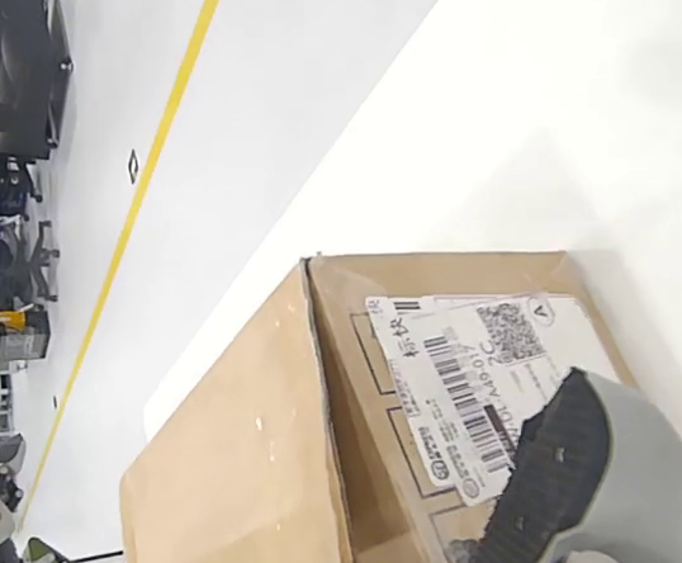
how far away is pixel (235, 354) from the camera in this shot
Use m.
0.280m

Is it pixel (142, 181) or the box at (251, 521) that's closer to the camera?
The box at (251, 521)

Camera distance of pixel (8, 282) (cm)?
403.1cm

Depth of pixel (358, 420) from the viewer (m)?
0.212m

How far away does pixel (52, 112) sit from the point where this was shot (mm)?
3719mm

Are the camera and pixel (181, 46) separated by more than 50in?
Yes

